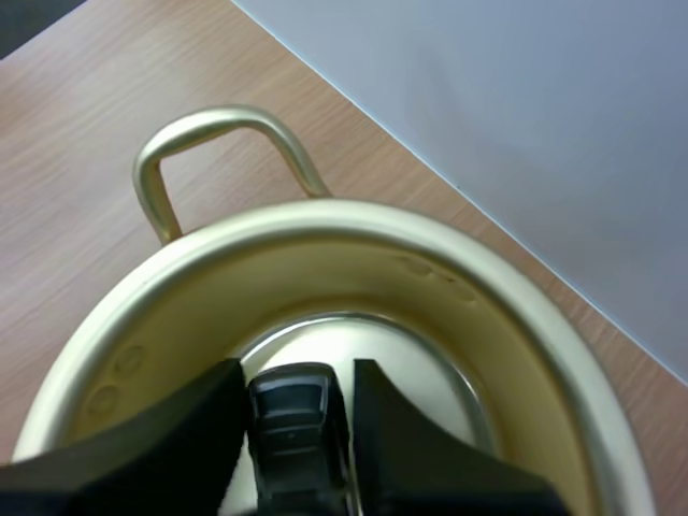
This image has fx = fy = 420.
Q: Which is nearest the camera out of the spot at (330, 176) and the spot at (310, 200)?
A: The spot at (310, 200).
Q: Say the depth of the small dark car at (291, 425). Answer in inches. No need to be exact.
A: 4 inches.
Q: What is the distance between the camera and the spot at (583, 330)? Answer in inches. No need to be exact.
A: 7 inches.
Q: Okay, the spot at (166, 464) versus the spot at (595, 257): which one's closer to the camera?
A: The spot at (166, 464).
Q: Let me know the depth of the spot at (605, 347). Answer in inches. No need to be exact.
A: 7 inches.
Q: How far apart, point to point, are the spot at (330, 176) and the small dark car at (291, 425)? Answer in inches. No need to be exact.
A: 5 inches.
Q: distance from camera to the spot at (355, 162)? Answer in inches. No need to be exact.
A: 8 inches.
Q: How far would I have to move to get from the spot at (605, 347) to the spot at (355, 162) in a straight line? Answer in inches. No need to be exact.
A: 5 inches.
